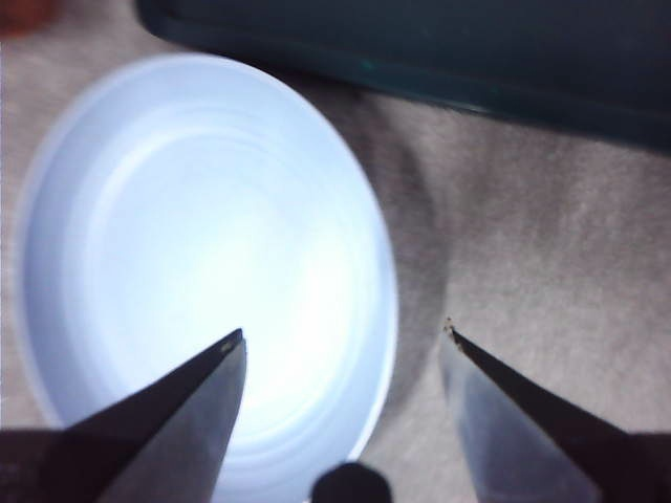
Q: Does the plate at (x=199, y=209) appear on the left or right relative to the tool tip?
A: Left for the plate at (x=199, y=209).
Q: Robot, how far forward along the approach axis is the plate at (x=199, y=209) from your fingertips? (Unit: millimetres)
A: Estimated 97 millimetres.
